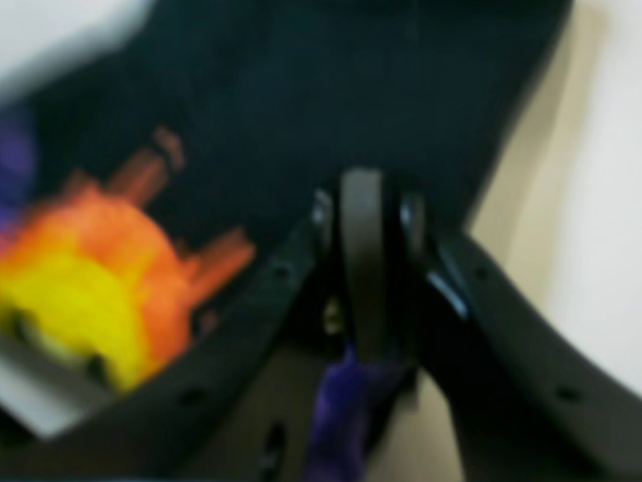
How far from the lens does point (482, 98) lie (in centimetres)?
17.7

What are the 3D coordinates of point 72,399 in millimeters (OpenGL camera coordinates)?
(-103, -67, -206)

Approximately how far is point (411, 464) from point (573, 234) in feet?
0.31

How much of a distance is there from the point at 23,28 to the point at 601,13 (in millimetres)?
334

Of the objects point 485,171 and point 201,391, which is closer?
point 201,391

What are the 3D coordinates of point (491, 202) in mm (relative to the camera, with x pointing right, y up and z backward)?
(63, 14, -160)

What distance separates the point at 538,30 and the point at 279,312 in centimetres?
17.2

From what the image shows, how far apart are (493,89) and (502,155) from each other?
0.03 metres

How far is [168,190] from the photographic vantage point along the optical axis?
20.1 centimetres

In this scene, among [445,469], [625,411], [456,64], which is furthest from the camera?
[456,64]

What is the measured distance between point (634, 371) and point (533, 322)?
90 millimetres

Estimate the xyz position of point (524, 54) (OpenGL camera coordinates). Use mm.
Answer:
(84, 77, -176)

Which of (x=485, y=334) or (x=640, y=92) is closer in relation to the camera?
(x=485, y=334)

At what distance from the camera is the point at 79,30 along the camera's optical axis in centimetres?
29.0

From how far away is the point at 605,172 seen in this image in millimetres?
148

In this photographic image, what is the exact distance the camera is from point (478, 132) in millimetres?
171

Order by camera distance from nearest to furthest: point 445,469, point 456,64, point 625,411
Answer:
point 625,411, point 445,469, point 456,64

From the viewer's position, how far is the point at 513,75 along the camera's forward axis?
0.17m

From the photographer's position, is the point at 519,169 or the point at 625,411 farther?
the point at 519,169

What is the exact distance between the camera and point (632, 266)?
0.14m

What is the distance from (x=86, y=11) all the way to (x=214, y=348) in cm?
30.0

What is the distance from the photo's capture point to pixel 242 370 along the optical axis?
0.06 metres

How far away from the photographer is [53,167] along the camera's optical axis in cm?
22.5
